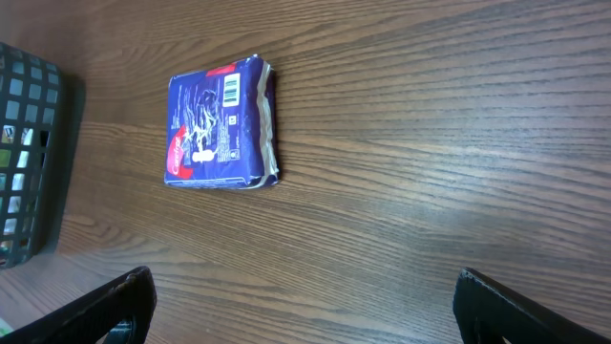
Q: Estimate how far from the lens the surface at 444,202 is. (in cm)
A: ~26 cm.
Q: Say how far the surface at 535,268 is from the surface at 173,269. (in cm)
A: ~39 cm.
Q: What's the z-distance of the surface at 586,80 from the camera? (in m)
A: ~0.22 m.
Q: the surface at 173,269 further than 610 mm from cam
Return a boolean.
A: False
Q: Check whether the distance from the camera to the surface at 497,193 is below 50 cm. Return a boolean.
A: True
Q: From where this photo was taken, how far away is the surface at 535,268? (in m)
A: ~0.23 m.
